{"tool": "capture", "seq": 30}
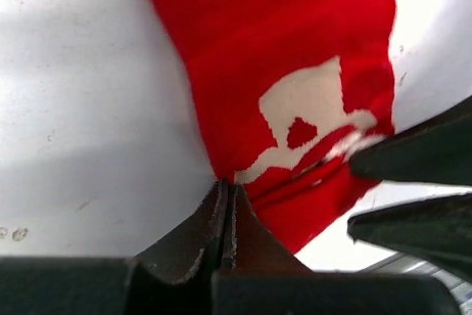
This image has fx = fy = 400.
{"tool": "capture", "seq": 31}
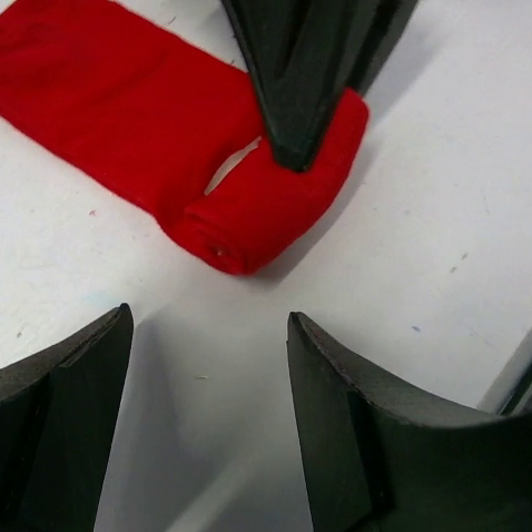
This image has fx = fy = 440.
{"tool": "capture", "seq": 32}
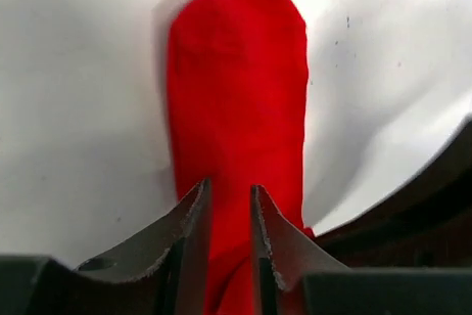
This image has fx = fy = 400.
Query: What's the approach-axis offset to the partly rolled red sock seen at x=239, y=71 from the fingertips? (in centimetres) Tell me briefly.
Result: I'd say 5.8 cm.
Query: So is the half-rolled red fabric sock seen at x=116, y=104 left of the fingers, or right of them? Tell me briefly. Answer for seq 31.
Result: Confirmed: left.
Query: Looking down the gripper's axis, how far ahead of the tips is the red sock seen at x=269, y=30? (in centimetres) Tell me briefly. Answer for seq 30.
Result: That'd be 3.7 cm.
